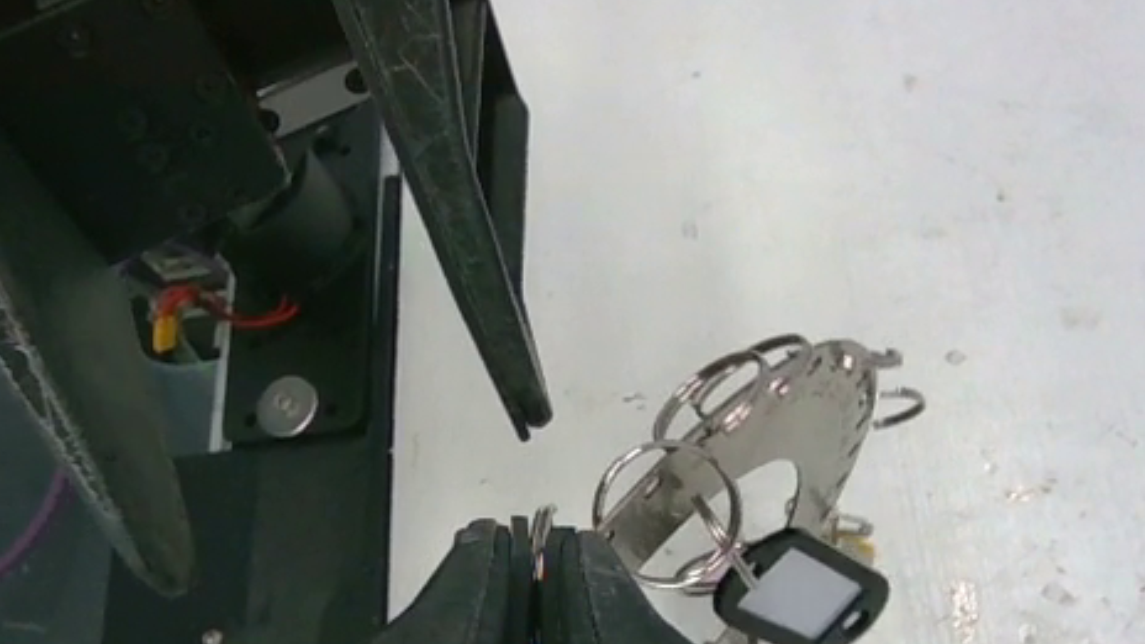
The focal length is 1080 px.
1. Quick one: depth of the black-tagged key? No need to be exact.
Its depth is about 18 cm.
2. Would the black-tagged key make it through a 1 cm-wide passage? True or false?
false
